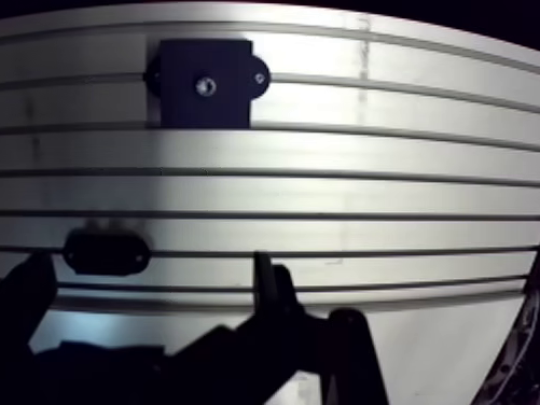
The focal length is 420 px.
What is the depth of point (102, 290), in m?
0.49
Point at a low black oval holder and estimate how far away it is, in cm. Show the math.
Position in the image: (106, 252)
Opposite edges: (106, 229), (106, 275)
Apparent size = 275 − 229 = 46 px
True size ≈ 5.2 cm
Depth = focal length × true size / apparent size = 420 × 5.2 / 46 = 47.5 cm
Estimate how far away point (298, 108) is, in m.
0.40
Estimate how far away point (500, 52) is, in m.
0.37
